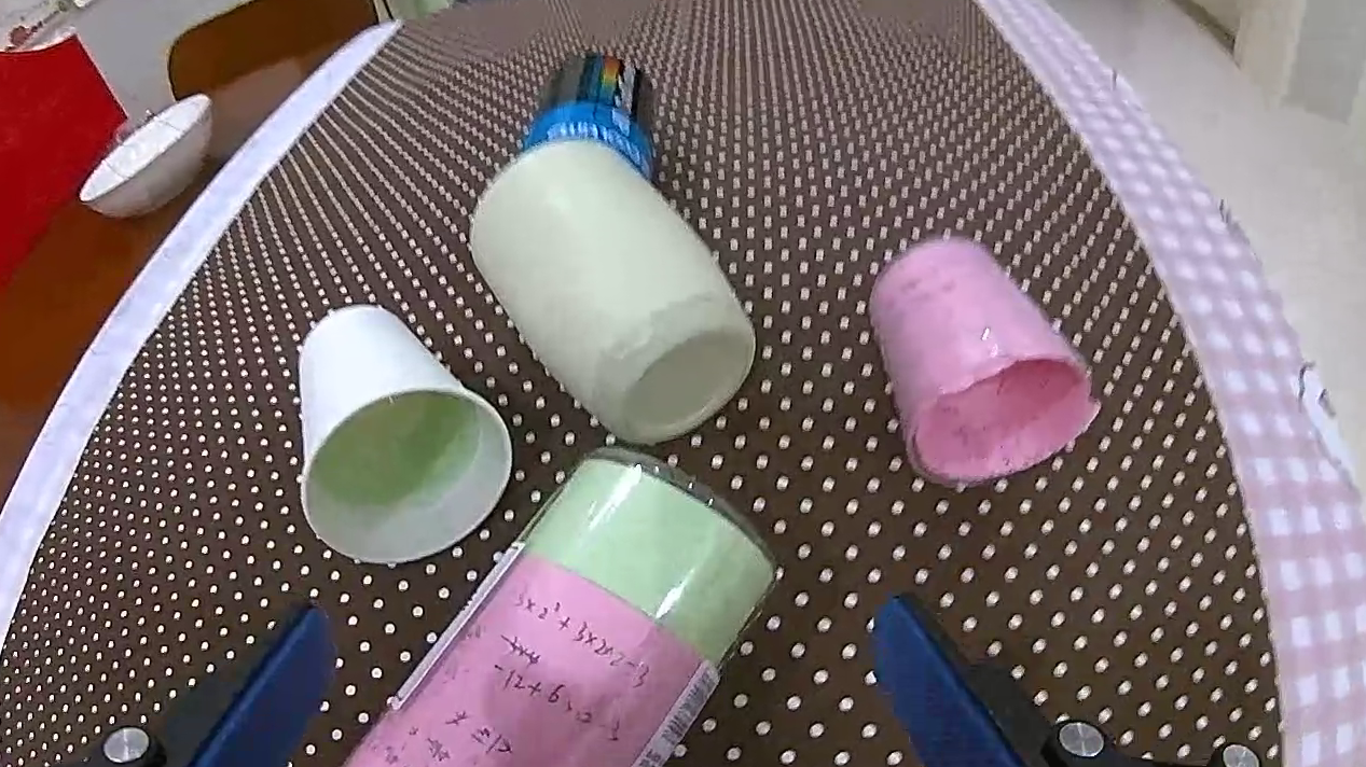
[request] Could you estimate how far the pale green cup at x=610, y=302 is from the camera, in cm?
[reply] Approx. 20.7 centimeters.
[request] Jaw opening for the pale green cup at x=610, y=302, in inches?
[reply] Approx. 2.7 inches.
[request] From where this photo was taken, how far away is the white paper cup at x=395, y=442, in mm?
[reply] Approx. 250 millimeters.
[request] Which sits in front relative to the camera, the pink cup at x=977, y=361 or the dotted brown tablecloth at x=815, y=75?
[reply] The pink cup.
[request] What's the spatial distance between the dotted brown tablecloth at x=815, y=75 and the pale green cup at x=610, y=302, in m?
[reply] Approx. 0.299 meters.
